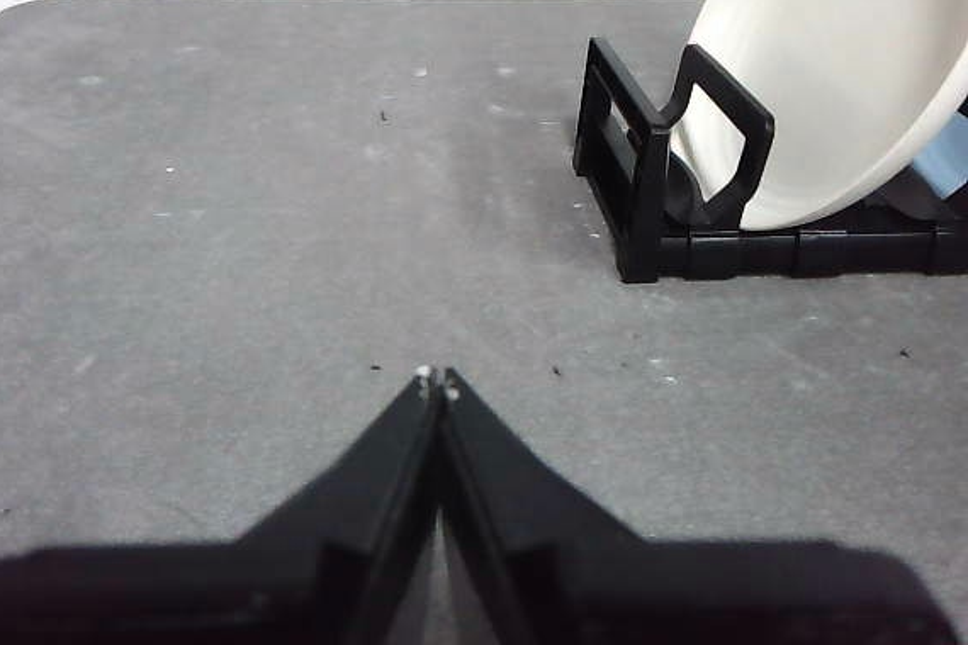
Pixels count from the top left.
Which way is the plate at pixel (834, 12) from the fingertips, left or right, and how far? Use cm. right: 19.7
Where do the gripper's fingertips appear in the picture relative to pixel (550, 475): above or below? above
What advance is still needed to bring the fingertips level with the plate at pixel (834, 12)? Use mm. 286
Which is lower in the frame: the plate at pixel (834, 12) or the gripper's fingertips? the gripper's fingertips
